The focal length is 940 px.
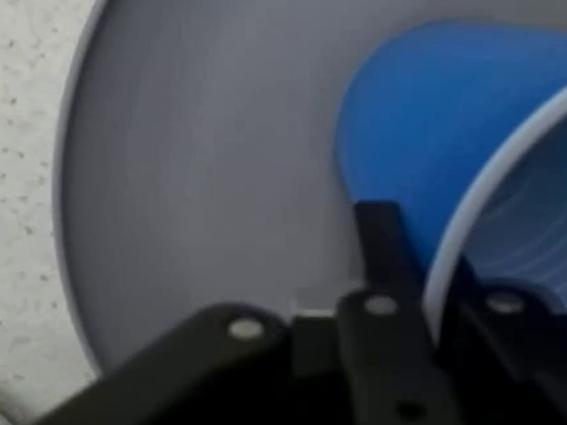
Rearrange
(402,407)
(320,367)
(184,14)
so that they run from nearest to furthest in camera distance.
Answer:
(402,407) < (320,367) < (184,14)

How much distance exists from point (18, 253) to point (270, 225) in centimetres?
7.4

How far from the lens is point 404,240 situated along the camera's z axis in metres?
0.155

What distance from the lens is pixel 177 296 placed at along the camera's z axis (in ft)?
0.901

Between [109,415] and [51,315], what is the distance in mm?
185

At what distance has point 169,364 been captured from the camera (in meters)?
0.113

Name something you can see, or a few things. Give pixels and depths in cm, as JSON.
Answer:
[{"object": "plate", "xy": [202, 162], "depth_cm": 25.8}]

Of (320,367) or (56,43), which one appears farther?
(56,43)

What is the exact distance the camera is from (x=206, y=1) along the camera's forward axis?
0.237m

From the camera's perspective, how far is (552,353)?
119mm

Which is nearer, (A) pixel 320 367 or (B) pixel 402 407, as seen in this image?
(B) pixel 402 407

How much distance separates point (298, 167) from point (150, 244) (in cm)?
4.7

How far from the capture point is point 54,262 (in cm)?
27.3

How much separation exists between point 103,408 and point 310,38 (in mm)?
159

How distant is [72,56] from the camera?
0.248 metres

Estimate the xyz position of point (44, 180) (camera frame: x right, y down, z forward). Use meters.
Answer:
(-0.068, -0.009, 0.263)

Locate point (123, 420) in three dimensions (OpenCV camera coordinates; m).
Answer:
(-0.017, 0.022, 0.103)

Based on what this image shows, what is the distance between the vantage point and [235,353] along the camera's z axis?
115 millimetres
